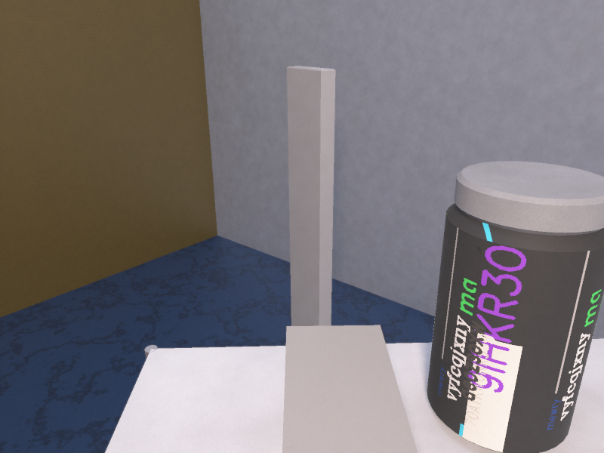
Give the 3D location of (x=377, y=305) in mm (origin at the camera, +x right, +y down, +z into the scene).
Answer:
(484, 508, 3077)

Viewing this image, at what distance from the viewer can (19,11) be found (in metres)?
2.670

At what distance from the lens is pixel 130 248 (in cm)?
356.9

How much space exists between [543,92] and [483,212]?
7.698 ft

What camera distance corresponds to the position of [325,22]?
287.0 centimetres

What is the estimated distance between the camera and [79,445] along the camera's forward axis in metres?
2.027

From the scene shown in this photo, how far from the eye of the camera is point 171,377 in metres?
0.284

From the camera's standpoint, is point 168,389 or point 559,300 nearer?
point 559,300

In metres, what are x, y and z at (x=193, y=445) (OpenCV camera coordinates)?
(-0.054, 0.109, 0.237)

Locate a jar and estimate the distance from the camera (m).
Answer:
(516,303), 0.197 m

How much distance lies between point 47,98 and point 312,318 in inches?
89.35

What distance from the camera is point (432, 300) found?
2925 mm

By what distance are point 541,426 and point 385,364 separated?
7.7cm

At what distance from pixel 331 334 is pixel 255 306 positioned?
2.896m

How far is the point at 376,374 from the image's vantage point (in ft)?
0.687

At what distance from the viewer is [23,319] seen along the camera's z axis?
116.08 inches

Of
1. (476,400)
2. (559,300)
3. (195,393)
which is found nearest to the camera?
(559,300)

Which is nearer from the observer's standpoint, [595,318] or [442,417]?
[595,318]
